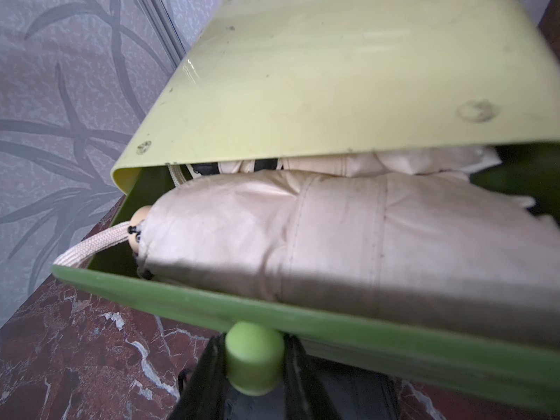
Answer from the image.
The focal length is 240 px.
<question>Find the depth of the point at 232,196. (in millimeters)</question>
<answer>100 mm</answer>
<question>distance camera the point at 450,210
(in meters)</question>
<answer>0.081 m</answer>
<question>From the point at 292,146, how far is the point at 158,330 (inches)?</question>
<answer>12.4 in</answer>
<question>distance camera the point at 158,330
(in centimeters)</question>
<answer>29.7 cm</answer>
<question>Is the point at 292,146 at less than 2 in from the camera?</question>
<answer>No</answer>
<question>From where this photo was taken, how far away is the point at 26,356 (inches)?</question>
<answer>12.5 in</answer>
